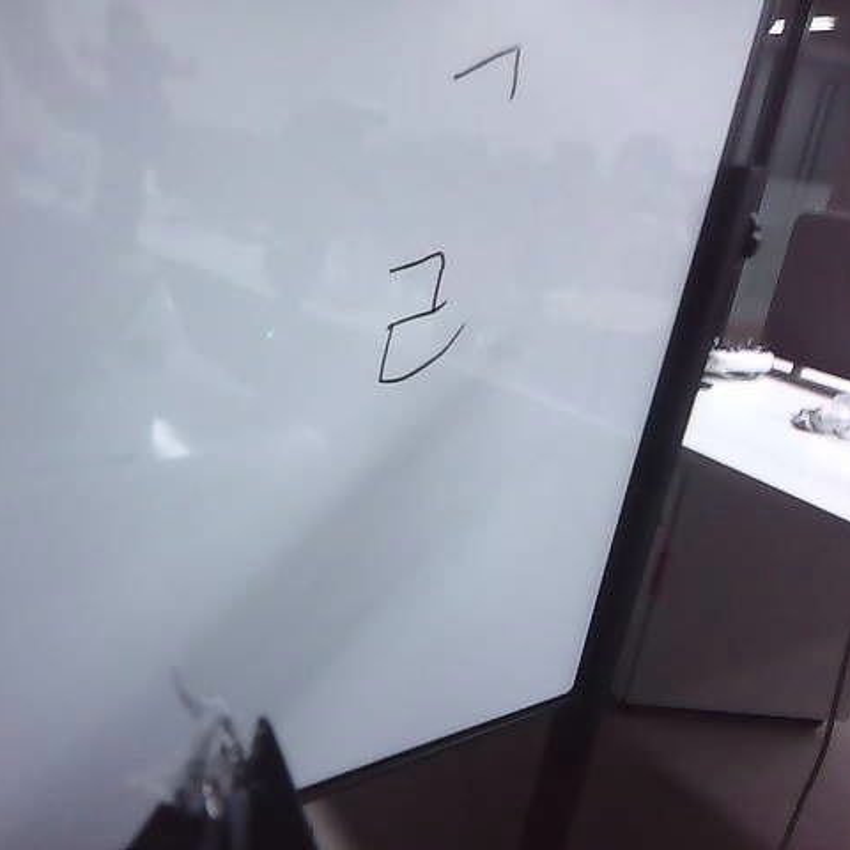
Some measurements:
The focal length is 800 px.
<question>At which pixel can you see a whiteboard, and how far away, in centimeters?</question>
<answer>(2, 441), 38.5 centimeters</answer>
